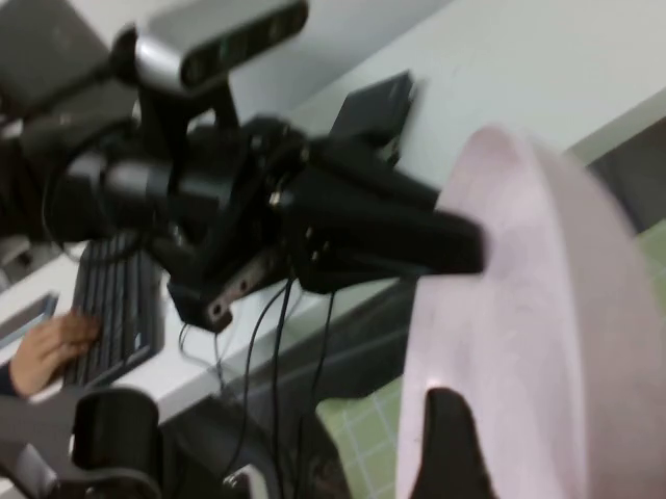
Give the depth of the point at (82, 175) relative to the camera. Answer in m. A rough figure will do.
roughly 0.29 m

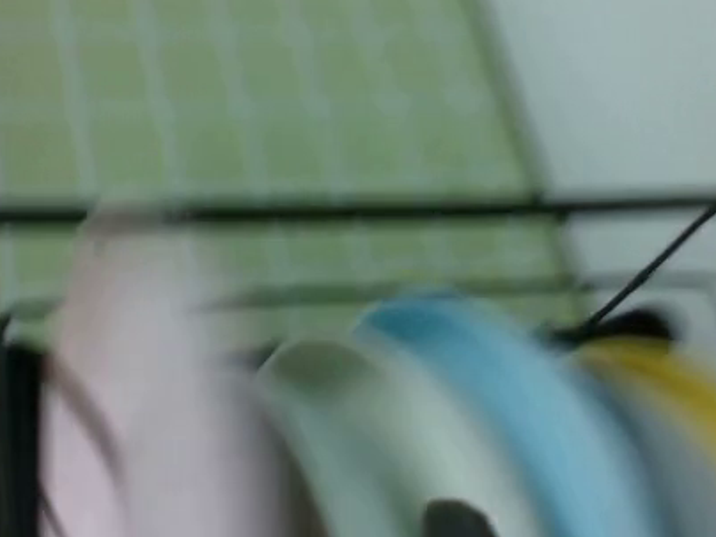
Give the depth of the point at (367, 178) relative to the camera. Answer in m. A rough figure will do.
roughly 0.52 m

